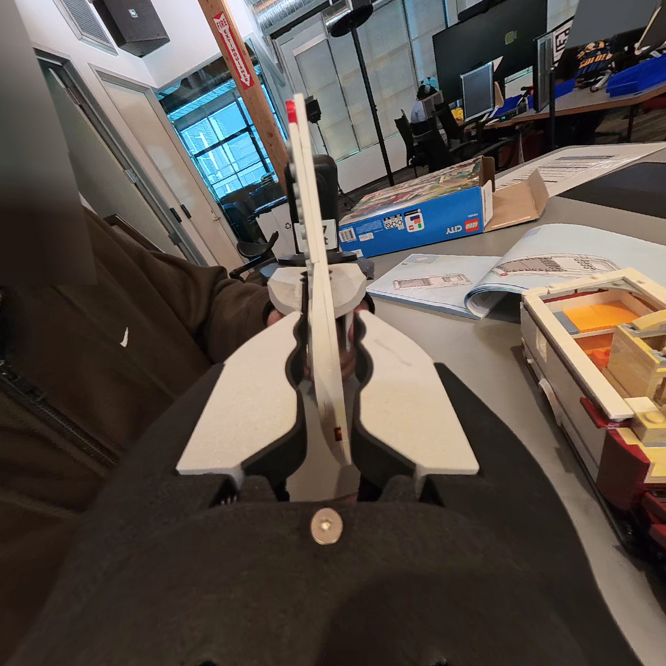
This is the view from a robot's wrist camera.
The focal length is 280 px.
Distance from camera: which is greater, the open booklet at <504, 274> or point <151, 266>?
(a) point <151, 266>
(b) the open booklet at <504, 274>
(a)
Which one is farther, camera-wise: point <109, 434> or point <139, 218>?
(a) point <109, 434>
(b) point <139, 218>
(b)
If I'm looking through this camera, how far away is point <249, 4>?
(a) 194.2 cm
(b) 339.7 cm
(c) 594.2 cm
(b)
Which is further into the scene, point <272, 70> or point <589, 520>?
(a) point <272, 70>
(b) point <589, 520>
(a)
